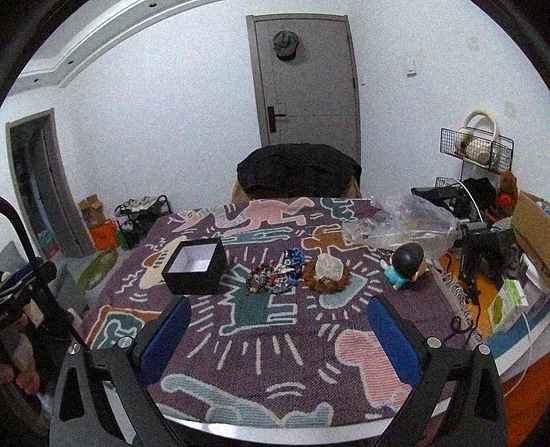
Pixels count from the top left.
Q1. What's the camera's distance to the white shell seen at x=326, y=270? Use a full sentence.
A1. Seen from the camera, the white shell seen at x=326, y=270 lies at a depth of 38.5 cm.

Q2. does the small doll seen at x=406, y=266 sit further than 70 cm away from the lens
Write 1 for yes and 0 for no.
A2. 0

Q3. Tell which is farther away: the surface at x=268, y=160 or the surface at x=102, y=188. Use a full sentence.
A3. Between the surface at x=268, y=160 and the surface at x=102, y=188, the object deeper in the scene is the surface at x=102, y=188.

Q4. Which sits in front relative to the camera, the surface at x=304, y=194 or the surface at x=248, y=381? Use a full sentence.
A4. Comparing the surface at x=304, y=194 with the surface at x=248, y=381, the nearer to the camera is the surface at x=248, y=381.

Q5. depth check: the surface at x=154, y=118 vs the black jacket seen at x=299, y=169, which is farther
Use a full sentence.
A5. Comparing how far the surface at x=154, y=118 and the black jacket seen at x=299, y=169 are from the camera, the farther is the surface at x=154, y=118.

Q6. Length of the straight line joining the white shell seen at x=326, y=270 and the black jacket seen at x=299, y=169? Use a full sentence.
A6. As the crow flies, the white shell seen at x=326, y=270 to the black jacket seen at x=299, y=169 is 54.9 cm.

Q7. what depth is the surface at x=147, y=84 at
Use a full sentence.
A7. Relative to the camera, the surface at x=147, y=84 sits at a depth of 130.9 cm.

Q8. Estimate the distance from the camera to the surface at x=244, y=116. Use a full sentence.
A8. The surface at x=244, y=116 appears at a camera distance of 158.0 cm.

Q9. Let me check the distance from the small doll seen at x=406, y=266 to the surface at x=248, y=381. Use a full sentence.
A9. The estimated distance from the surface at x=248, y=381 to the small doll seen at x=406, y=266 is 30.1 cm.

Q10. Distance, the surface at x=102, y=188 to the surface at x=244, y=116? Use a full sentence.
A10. Going straight from the surface at x=102, y=188 to the surface at x=244, y=116 covers 187.2 cm.

